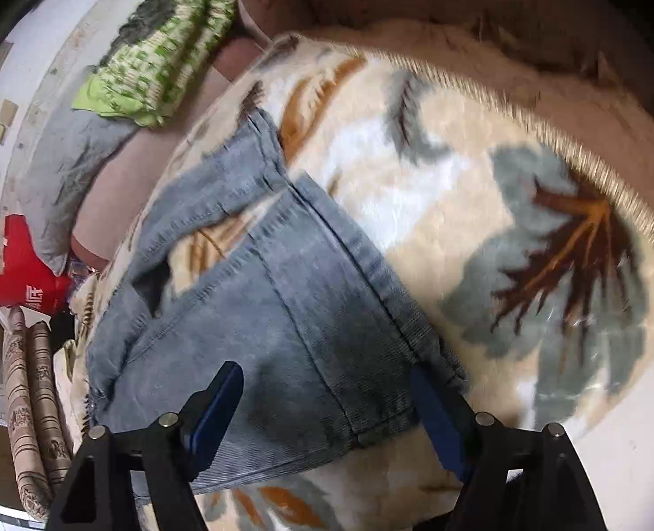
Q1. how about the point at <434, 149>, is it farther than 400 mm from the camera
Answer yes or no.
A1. no

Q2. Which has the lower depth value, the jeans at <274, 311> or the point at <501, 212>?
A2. It looks like the point at <501, 212> is nearer.

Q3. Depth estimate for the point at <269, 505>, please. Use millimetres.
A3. Maybe 127 mm.

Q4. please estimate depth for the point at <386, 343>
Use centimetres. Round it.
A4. About 12 cm.

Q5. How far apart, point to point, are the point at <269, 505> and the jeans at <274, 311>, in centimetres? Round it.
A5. It's about 14 cm.

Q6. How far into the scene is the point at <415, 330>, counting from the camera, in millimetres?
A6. Roughly 116 mm from the viewpoint.

